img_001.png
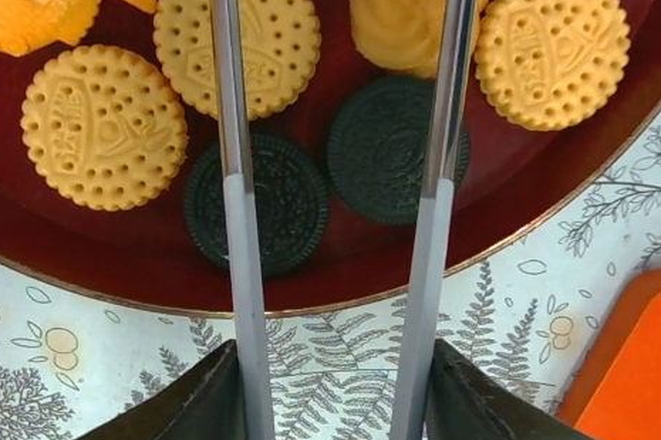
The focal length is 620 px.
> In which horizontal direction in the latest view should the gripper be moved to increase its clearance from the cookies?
right
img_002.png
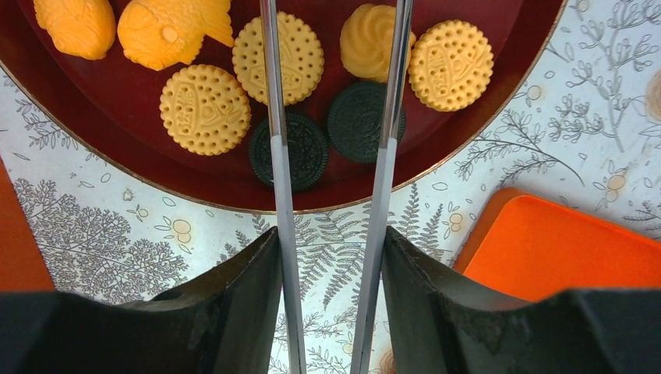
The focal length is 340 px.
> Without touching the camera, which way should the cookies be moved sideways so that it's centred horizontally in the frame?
right
